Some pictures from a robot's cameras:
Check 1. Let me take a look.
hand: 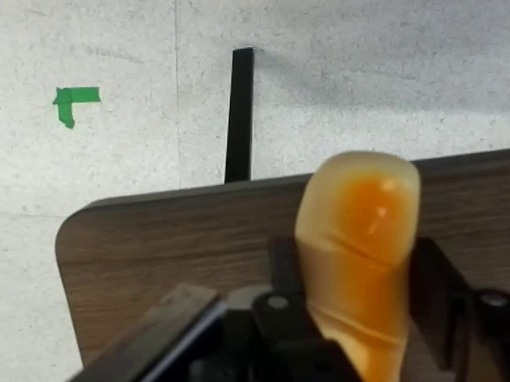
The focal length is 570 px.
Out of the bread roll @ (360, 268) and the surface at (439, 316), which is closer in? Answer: surface at (439, 316)
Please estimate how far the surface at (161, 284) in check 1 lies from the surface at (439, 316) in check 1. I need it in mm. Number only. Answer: 110
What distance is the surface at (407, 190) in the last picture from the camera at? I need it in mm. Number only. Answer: 165
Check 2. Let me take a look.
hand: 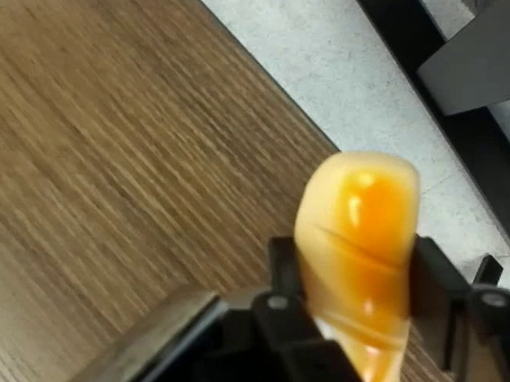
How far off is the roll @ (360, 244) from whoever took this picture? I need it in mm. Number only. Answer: 159
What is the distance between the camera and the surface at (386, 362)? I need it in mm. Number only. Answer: 162
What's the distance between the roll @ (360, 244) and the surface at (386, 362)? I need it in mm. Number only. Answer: 35
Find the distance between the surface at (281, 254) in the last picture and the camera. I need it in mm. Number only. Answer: 156
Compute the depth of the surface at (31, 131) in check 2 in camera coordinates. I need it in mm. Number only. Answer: 222
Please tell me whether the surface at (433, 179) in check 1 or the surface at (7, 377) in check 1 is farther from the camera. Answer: surface at (7, 377) in check 1
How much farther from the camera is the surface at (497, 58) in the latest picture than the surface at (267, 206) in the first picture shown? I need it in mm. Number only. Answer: 278
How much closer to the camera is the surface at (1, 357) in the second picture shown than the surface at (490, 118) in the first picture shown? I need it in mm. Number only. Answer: 659
